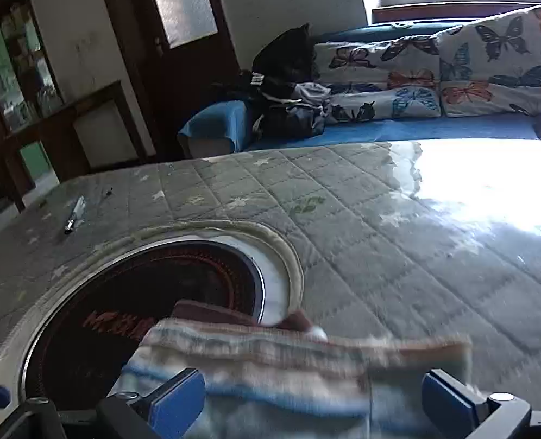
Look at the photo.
1. What's the camera's distance to point (76, 148)? Tell me briefly.
Its depth is about 3.20m.
2. Of point (496, 122) and point (126, 373), which sits deeper in the scene? Tell me briefly.
Farther: point (496, 122)
3. I need the actual distance from point (114, 93) to point (227, 438), not the on-screen one. Tell me briefly.
3.01m
4. Estimate how far point (76, 148) lies from point (126, 373) in the physical scene. Tell me briefly.
My estimate is 3.46m.
5. How far into the scene is point (247, 43), counting from the camera? Tell me briefly.
Looks like 2.20m.
